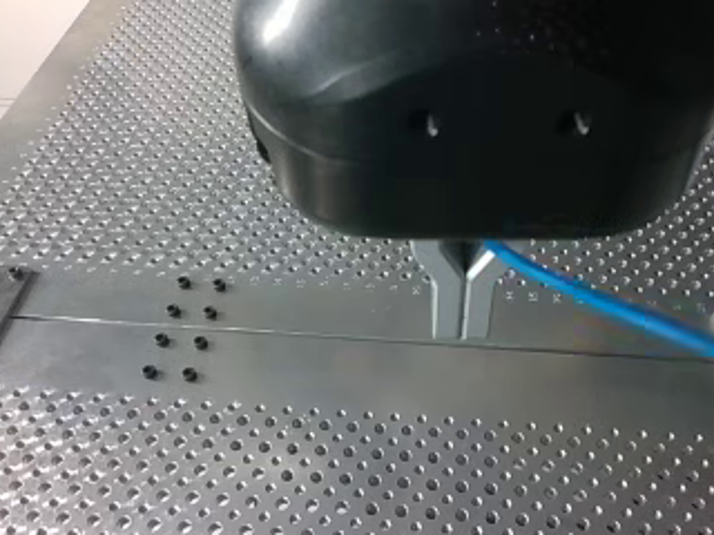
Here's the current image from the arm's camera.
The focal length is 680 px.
- How much distance lies between the spot at [85, 277] and the spot at [387, 420], point to point (cm)? Use a full sentence.
- The Euclidean distance from the spot at [85, 277] to the spot at [387, 420] measures 29.2 cm.
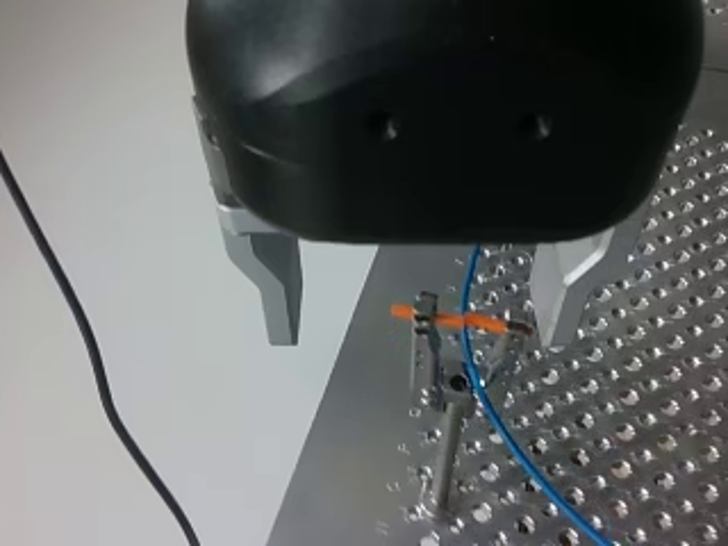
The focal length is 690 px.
- How much distance lies between the spot at [312, 422] and the clip located at [433, 331], point to point (cm)? Use a full sentence.
- The Euclidean distance from the spot at [312, 422] to the clip located at [433, 331] measures 16.8 cm.
